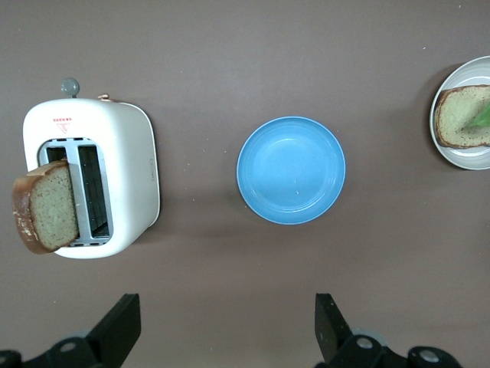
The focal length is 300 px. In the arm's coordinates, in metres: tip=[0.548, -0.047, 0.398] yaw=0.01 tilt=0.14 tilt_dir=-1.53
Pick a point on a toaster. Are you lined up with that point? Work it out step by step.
Toaster: at (102, 134)
Spot straight below the gripper: (240, 174)
Offset right in the picture ≈ -0.176 m
Offset up in the picture ≈ 0.083 m
Picture right, in the arm's axes = (cos(yaw), sin(yaw)) = (cos(0.01), sin(0.01)) = (1.000, 0.010)
Picture up, in the arm's axes = (-sin(yaw), cos(yaw)) = (-0.010, 1.000)
Move = offset right · picture right + offset up · picture up = -0.176 · (1.000, 0.010) + 0.083 · (-0.010, 1.000) = (-0.177, 0.081) m
Target = tip + move = (0.548, -0.047) + (-0.177, 0.081) = (0.371, 0.034) m
Distance to move = √((-0.177)² + 0.081²) = 0.195 m
Lined up (within 0.02 m)? 0.195 ≥ 0.02, so no
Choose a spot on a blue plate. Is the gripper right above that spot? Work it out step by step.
Blue plate: at (292, 161)
Spot straight below the gripper: (240, 174)
Offset right in the picture ≈ 0.096 m
Offset up in the picture ≈ 0.019 m
Picture right, in the arm's axes = (cos(yaw), sin(yaw)) = (cos(0.01), sin(0.01)) = (1.000, 0.010)
Picture up, in the arm's axes = (-sin(yaw), cos(yaw)) = (-0.010, 1.000)
Move = offset right · picture right + offset up · picture up = 0.096 · (1.000, 0.010) + 0.019 · (-0.010, 1.000) = (0.096, 0.020) m
Target = tip + move = (0.548, -0.047) + (0.096, 0.020) = (0.644, -0.027) m
Distance to move = √(0.096² + 0.020²) = 0.098 m
Lined up (within 0.02 m)? 0.098 ≥ 0.02, so no
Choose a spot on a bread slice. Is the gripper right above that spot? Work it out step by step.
Bread slice: at (44, 214)
Spot straight below the gripper: (240, 174)
Offset right in the picture ≈ -0.232 m
Offset up in the picture ≈ -0.008 m
Picture right, in the arm's axes = (cos(yaw), sin(yaw)) = (cos(0.01), sin(0.01)) = (1.000, 0.010)
Picture up, in the arm's axes = (-sin(yaw), cos(yaw)) = (-0.010, 1.000)
Move = offset right · picture right + offset up · picture up = -0.232 · (1.000, 0.010) + (-0.008) · (-0.010, 1.000) = (-0.232, -0.010) m
Target = tip + move = (0.548, -0.047) + (-0.232, -0.010) = (0.316, -0.057) m
Distance to move = √((-0.232)² + (-0.010)²) = 0.232 m
Lined up (within 0.02 m)? 0.232 ≥ 0.02, so no
